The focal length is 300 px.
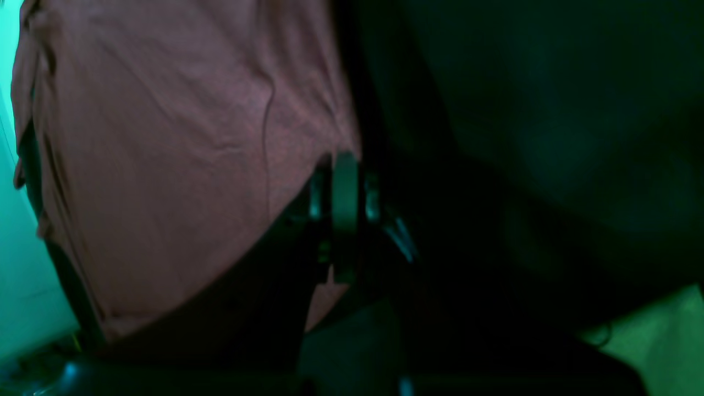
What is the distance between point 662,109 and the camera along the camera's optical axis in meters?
0.090

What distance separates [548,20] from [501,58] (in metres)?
0.016

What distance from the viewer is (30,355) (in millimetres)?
596

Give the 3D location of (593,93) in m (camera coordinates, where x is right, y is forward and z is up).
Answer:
(0.079, 0.098, 0.034)

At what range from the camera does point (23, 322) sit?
603 millimetres

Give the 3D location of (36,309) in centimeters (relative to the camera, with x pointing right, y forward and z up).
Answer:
(-66.8, 62.4, -23.5)

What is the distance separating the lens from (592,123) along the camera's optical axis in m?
0.098

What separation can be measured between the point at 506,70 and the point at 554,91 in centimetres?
1.7

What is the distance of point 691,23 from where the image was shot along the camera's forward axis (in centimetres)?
8.1

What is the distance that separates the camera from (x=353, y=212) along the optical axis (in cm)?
9.2

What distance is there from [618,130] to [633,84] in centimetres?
1.4

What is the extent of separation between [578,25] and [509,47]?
0.065 ft

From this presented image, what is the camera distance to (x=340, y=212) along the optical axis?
0.303 feet

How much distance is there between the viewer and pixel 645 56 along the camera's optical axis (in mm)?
89

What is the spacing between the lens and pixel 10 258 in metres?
0.621

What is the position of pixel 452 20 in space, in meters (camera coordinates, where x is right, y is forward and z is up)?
(0.037, 0.112, 0.067)
